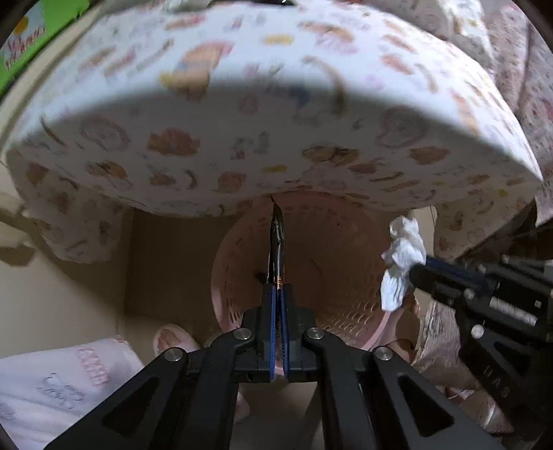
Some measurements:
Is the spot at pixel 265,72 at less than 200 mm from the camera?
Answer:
yes
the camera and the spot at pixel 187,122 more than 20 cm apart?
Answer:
no
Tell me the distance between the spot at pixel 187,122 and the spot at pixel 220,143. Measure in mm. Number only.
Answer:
26
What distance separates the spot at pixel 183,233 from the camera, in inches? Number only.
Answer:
18.2
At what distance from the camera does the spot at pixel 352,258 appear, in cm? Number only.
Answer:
34.8
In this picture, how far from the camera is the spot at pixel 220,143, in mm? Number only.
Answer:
118
